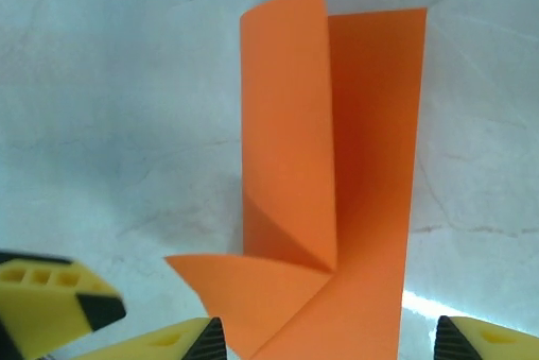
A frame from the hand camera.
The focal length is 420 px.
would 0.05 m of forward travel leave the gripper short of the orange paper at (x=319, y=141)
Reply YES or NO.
YES.
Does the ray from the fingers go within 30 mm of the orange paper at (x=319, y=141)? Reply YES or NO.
YES.
